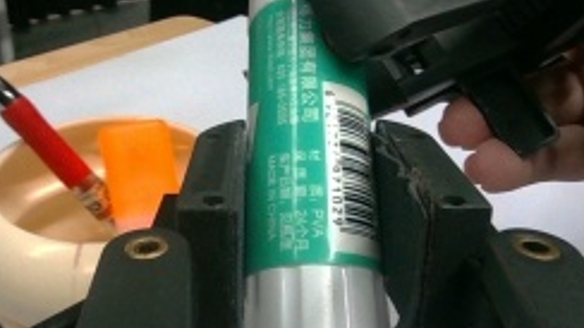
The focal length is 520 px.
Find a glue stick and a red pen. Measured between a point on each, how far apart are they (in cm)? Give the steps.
Glue stick: at (309, 185), depth ≈ 8.0 cm
Red pen: at (41, 140), depth ≈ 19.2 cm
Offset in the image plane ≈ 8.9 cm
Depth offset = 19.2 − 8.0 = 11.2 cm
Straight-line distance = √(offset in the image plane² + depth offset²) = √(8.9² + 11.2²) = 14.3 cm
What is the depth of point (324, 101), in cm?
8.5
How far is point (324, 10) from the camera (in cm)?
9.8
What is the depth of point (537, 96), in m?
0.166
